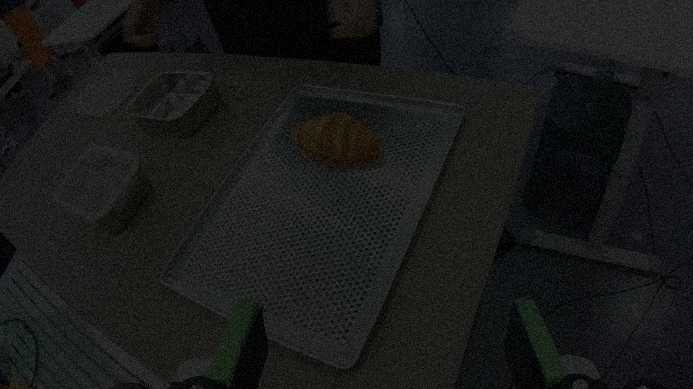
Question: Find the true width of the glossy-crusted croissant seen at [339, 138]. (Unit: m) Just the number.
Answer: 0.071

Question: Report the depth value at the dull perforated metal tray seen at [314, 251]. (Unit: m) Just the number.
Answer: 0.533

